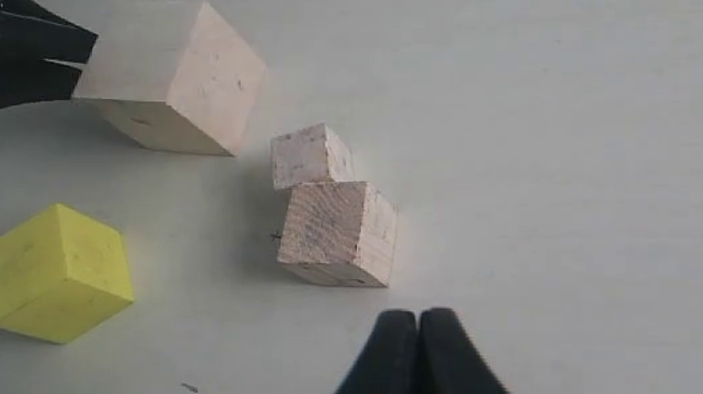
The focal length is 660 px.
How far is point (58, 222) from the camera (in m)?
0.423
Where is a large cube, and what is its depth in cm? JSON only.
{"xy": [56, 271], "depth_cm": 40.5}
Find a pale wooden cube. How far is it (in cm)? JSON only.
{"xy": [173, 75], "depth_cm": 40.7}
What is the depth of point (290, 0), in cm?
52.6
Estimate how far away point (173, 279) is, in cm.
45.1
